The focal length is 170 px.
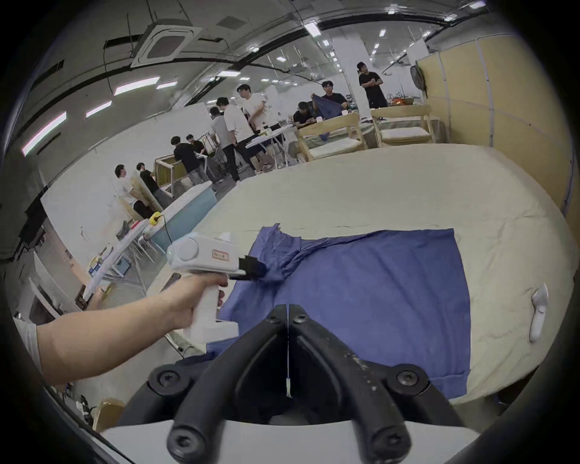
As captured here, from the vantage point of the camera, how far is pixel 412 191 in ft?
1.60

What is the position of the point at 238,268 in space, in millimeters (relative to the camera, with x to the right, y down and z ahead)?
(-100, 69, 314)

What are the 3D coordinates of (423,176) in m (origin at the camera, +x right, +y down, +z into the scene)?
(0.531, -0.222, 0.525)

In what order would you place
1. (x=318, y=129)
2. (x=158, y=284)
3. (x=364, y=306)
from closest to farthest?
(x=364, y=306), (x=158, y=284), (x=318, y=129)

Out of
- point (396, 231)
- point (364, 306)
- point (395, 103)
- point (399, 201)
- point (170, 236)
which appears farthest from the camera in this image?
point (395, 103)

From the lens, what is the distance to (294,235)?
558 millimetres

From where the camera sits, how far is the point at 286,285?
419mm

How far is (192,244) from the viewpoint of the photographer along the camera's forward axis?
0.794 ft

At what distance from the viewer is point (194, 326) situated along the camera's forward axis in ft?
0.75

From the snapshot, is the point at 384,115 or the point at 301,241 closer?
the point at 301,241

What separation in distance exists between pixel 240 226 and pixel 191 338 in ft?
1.88

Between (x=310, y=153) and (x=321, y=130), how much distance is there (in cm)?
36.2

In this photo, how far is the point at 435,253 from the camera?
30.3cm

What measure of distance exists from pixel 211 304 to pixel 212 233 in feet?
2.04

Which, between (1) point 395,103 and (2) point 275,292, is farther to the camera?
(1) point 395,103

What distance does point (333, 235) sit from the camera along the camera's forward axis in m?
0.49

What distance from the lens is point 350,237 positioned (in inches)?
17.72

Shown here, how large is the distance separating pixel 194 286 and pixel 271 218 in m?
0.48

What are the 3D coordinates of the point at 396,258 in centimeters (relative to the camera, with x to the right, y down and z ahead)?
(25.0, 6.1, 35.0)

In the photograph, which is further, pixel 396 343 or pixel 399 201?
pixel 399 201

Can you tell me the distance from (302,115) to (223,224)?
11.066ft

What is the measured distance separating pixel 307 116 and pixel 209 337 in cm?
391.6

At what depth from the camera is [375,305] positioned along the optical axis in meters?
0.29
